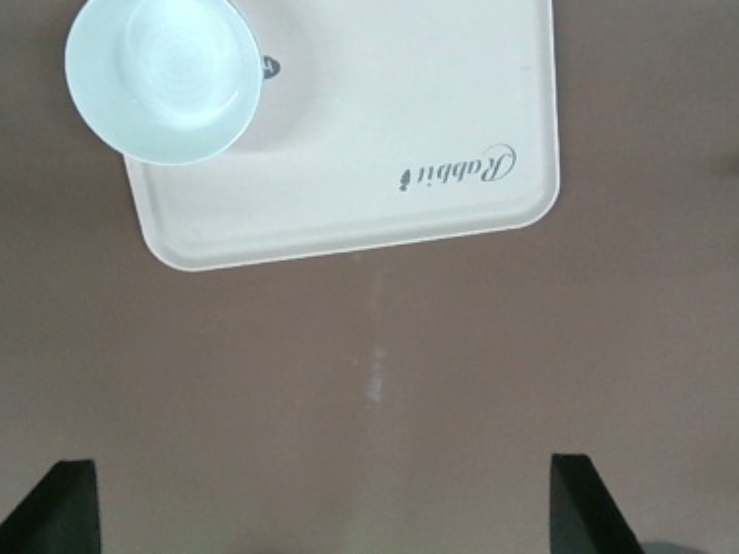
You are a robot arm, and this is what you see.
Need the vertical delta between the gripper's pointing axis and the light blue cup at (162, 56) in gripper coordinates. I need it in cm.
up: 11.5 centimeters

What's the remaining forward stroke to the light blue cup at (162, 56) in cm?
35.0 centimeters

Does the light blue cup at (162, 56) appear on the left or right relative to the tool tip?
left

